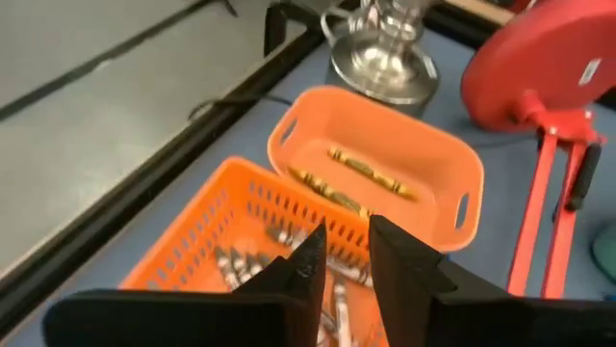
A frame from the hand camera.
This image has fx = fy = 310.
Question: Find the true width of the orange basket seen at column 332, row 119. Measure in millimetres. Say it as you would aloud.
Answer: Eighty-three millimetres

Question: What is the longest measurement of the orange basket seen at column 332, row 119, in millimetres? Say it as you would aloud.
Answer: One hundred sixty millimetres

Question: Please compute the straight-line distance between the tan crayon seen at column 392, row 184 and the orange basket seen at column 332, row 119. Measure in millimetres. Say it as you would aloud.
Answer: Eighty millimetres

